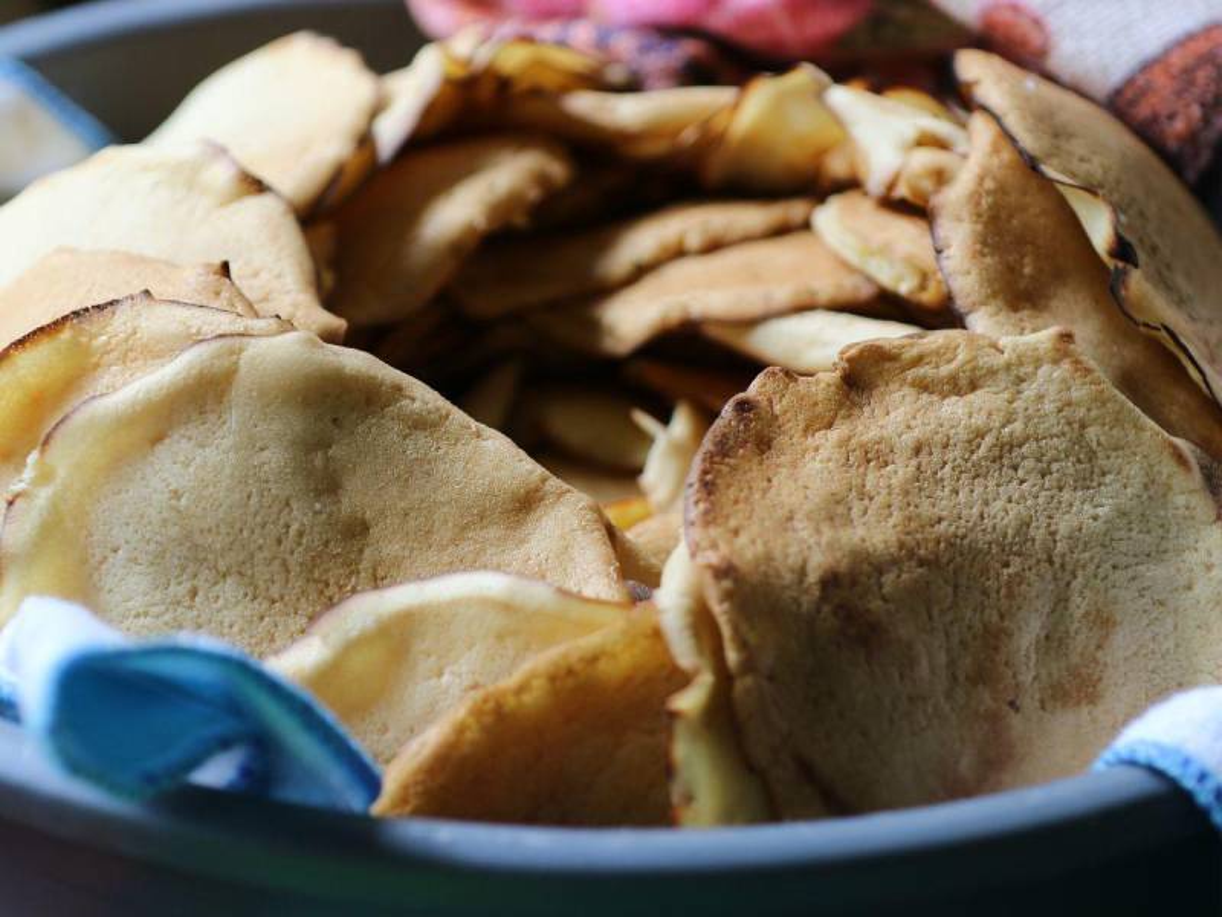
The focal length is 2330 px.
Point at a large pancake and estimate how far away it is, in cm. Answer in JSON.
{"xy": [611, 252], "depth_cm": 65.2}
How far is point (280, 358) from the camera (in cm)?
52.4
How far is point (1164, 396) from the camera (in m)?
0.578
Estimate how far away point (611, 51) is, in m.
0.709
